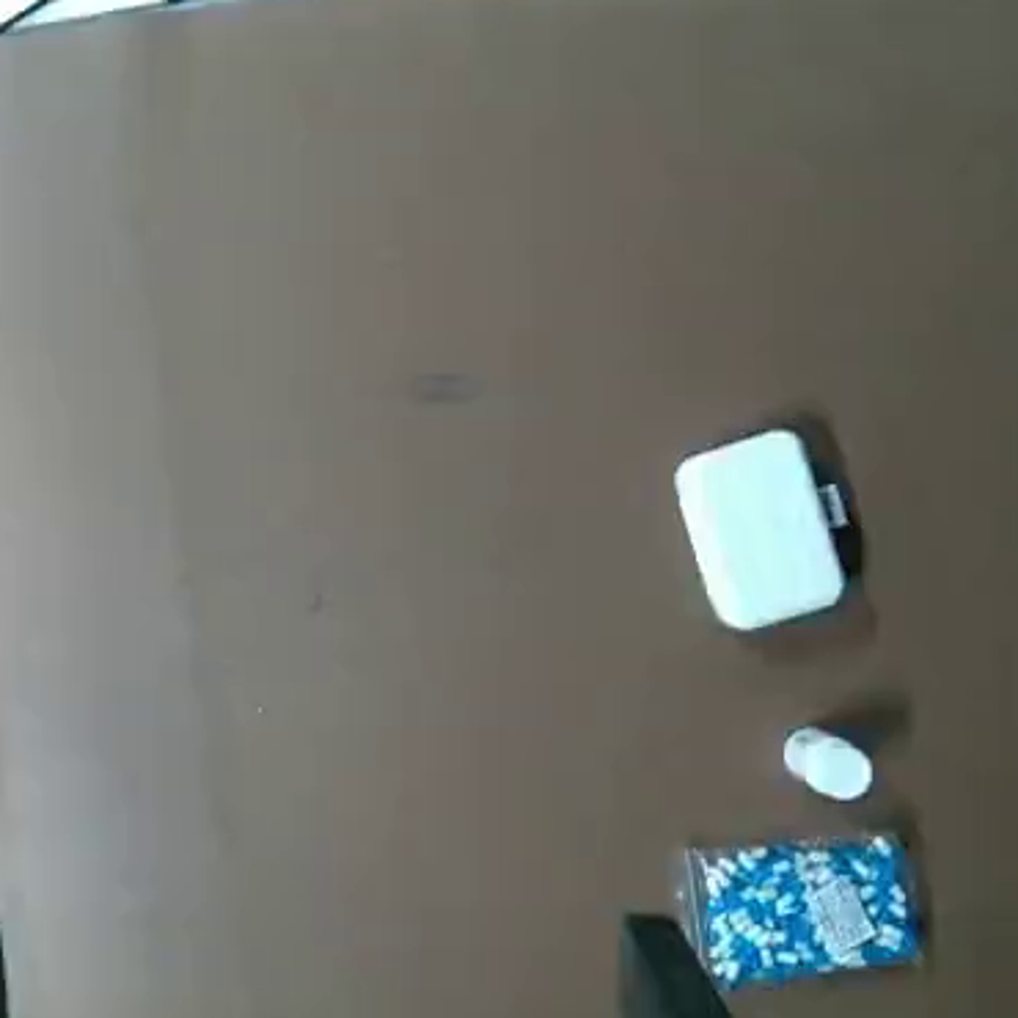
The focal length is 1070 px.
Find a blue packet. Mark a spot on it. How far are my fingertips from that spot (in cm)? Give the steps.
Where the fingertips would meet: at (322, 928), depth ≈ 15.6 cm
Blue packet: at (791, 909), depth ≈ 65.2 cm
Ahead = object depth − fingertip depth = 65.2 − 15.6 = 49.6 cm
Right of the fingertips ≈ 26.1 cm
Down from the fingertips ≈ 16.3 cm
Distance = √(ahead² + right² + down²) = √(49.6² + 26.1² + 16.3²) = 58.4 cm
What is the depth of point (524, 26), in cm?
66.0
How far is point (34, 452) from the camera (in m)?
0.669
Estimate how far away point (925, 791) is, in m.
0.657
